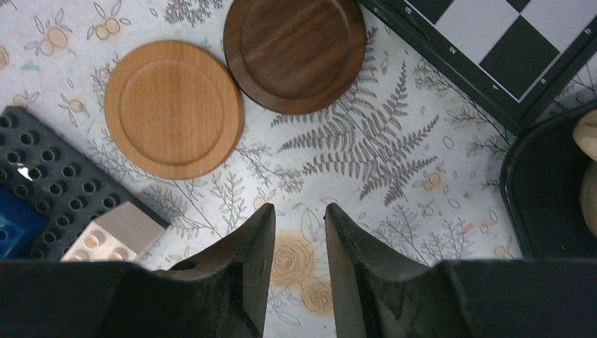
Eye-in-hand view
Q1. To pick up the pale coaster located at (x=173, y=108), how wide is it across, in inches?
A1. 3.6in

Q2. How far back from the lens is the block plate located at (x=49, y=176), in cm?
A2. 20.3cm

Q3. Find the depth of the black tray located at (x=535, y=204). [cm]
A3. 21.8cm

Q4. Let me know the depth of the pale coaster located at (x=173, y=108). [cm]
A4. 19.8cm

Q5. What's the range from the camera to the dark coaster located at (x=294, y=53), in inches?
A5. 7.6in

